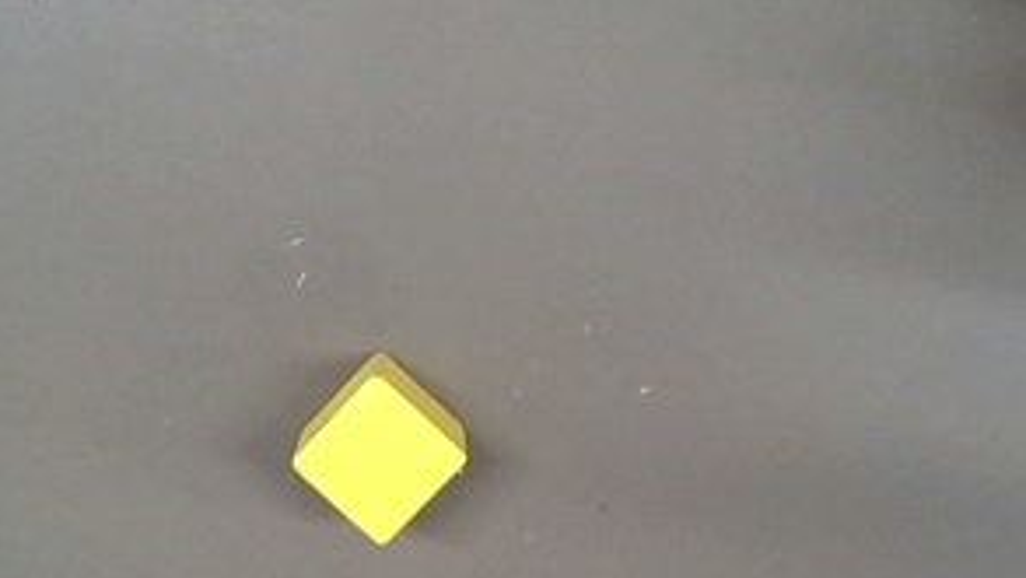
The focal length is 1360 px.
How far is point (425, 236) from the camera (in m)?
0.554
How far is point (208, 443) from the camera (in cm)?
57.1
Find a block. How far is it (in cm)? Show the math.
Pixel: (383, 450)
Endpoints: (329, 399), (430, 500)
Size in pixels = sqrt((430 - 329)^2 + (500 - 399)^2) = 143 px
Actual size: about 5.5 cm
Depth = focal length * actual size / size in pixels = 1360 * 5.5 / 143 = 52.3 cm
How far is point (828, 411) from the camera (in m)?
0.563
